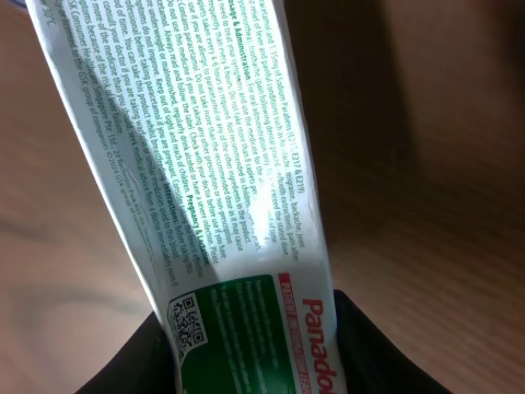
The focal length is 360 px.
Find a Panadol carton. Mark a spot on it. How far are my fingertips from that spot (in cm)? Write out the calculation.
Where the fingertips would meet: pixel (246, 326), depth ≈ 9.5 cm
Panadol carton: pixel (218, 164), depth ≈ 7.6 cm
Ahead = object depth − fingertip depth = 7.6 − 9.5 = -1.9 cm
Right of the fingertips ≈ -0.6 cm
Down from the fingertips ≈ -4.1 cm
Total distance = √(ahead² + right² + down²) = √((-1.9)² + (-0.6)² + (-4.1)²) = 4.6 cm
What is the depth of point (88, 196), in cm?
16.5
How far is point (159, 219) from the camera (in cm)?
7.7
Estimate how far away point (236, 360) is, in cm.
8.0
